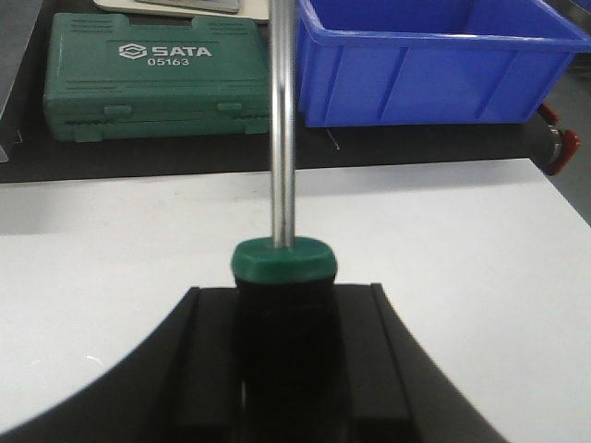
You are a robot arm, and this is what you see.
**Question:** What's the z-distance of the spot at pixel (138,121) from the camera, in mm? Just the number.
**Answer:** 658

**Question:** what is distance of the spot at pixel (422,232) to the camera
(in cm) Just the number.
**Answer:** 68.9

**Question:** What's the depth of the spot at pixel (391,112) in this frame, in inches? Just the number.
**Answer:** 30.4

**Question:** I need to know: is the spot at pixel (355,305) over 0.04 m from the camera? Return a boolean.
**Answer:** True

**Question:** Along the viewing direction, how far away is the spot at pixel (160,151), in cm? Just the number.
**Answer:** 69.0

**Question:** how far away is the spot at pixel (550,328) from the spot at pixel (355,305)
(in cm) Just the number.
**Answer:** 60.9

